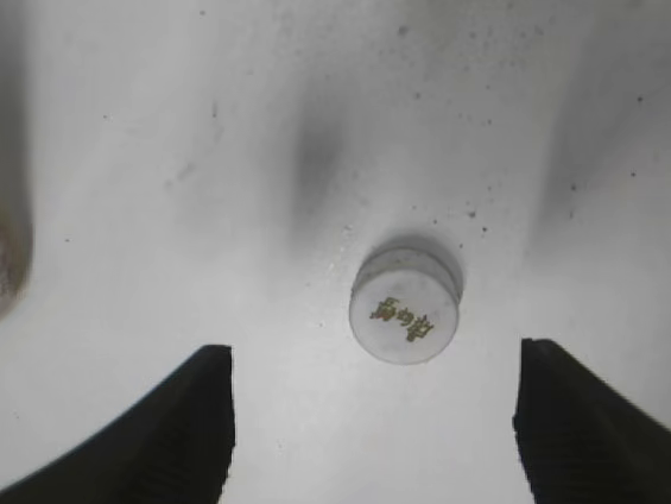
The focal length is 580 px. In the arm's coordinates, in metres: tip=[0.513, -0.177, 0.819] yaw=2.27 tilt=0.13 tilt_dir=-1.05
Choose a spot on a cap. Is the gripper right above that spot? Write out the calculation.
Cap: at (405, 312)
Spot straight below the gripper: (389, 316)
Gap right in the picture ≈ 0.004 m
Gap up in the picture ≈ 0.002 m
Picture right, in the arm's axes = (cos(yaw), sin(yaw)) = (cos(2.27), sin(2.27)) = (-0.644, 0.765)
Picture up, in the arm's axes = (-sin(yaw), cos(yaw)) = (-0.765, -0.644)
Move = gap right * picture right + gap up * picture up = 0.004 * (-0.644, 0.765) + 0.002 * (-0.765, -0.644) = (-0.004, 0.002) m
New position = tip + move = (0.513, -0.177) + (-0.004, 0.002) = (0.509, -0.175) m
Length of the move = sqrt((-0.004)^2 + 0.002^2) = 0.004 m
Lined up (within 0.02 m)? 0.004 < 0.02, so yes
